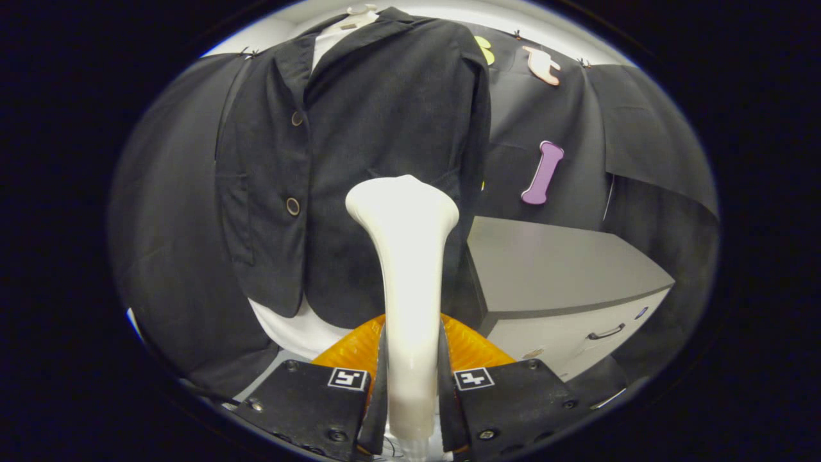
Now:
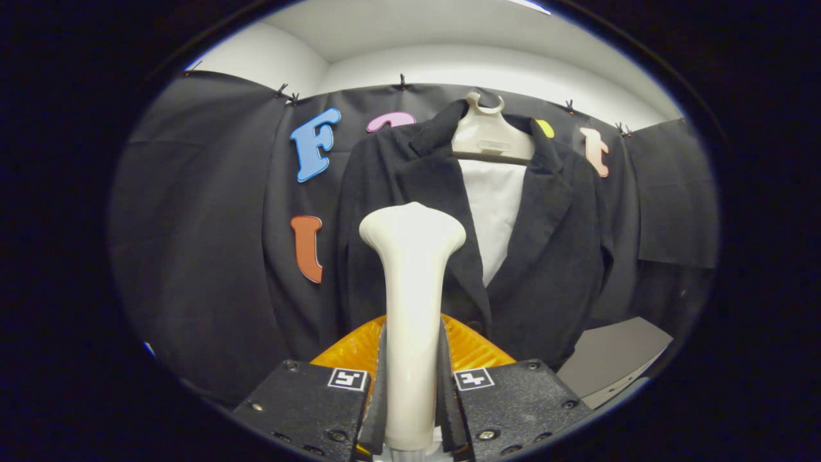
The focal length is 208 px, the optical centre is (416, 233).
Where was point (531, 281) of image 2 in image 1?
[325, 93]
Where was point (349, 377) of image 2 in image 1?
on the gripper
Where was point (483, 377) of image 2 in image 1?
on the gripper
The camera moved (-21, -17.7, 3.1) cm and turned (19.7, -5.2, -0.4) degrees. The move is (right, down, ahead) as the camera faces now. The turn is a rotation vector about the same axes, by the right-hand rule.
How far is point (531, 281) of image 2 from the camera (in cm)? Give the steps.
In image 1: (325, 93)
Lens distortion: too large to triangulate
Depth by eye ≈ 19.4 cm
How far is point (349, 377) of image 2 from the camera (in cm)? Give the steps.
In image 1: it moves with the camera, so can't triangulate
Depth by eye ≈ 5.8 cm
